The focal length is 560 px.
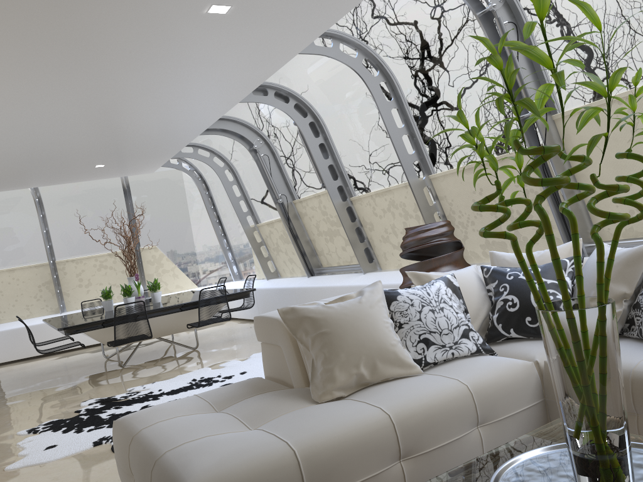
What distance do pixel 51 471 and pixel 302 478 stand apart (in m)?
2.52

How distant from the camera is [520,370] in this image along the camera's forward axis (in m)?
2.75

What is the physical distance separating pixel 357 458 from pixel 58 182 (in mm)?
8352

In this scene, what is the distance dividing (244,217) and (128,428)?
7162mm

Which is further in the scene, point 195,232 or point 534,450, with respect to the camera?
point 195,232

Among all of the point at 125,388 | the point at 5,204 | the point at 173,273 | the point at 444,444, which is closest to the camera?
the point at 444,444

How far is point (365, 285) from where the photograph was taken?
685 cm

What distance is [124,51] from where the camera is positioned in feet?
13.8

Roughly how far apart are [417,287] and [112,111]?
3.99m

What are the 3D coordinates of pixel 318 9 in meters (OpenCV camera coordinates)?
(-0.02, -1.69, 4.05)

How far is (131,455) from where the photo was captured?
103 inches

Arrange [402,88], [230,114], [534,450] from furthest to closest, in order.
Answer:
1. [230,114]
2. [402,88]
3. [534,450]

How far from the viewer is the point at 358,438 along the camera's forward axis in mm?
2245

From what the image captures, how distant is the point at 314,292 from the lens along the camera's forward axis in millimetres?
7965

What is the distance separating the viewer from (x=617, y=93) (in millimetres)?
4066

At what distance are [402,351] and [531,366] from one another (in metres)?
0.65

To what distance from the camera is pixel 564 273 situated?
10.5 feet

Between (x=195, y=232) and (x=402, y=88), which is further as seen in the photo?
(x=195, y=232)

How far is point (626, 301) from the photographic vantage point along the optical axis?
281 centimetres

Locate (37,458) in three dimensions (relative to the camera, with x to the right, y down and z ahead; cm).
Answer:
(-208, 159, 408)

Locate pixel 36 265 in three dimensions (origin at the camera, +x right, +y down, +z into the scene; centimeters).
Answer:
(-533, 46, 1043)

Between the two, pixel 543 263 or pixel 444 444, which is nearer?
pixel 444 444

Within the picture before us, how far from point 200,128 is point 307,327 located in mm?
4817
